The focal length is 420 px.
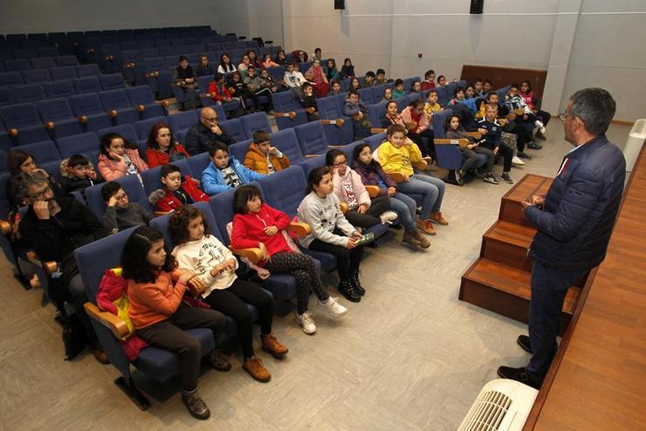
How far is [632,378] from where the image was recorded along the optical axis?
5.82ft

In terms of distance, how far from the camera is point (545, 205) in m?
1.94

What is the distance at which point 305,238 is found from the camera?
9.49 ft

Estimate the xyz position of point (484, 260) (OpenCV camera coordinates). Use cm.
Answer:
(121, 34, 317)

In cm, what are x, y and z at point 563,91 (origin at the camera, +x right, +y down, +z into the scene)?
(457, -236, 801)

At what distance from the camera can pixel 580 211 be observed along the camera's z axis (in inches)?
68.2

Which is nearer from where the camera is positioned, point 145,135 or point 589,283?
point 589,283

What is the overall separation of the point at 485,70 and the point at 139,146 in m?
7.36

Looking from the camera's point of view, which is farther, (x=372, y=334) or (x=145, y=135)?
(x=145, y=135)

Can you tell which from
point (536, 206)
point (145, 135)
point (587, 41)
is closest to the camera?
point (536, 206)

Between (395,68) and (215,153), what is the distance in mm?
7709

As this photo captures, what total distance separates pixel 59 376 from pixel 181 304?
0.85m

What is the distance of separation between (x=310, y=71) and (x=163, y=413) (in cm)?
671

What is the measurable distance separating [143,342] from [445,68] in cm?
899

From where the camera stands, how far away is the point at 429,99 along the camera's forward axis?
243 inches

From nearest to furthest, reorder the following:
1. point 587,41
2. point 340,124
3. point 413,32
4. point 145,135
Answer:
point 145,135, point 340,124, point 587,41, point 413,32

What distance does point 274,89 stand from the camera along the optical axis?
7.47 metres

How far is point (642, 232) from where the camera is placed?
2.95m

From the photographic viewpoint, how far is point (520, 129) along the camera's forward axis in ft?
19.4

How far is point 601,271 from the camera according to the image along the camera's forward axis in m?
2.51

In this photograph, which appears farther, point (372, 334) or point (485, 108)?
point (485, 108)

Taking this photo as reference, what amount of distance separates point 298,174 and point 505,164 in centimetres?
316

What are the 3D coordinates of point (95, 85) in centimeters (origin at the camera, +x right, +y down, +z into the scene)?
(-343, -196, 636)
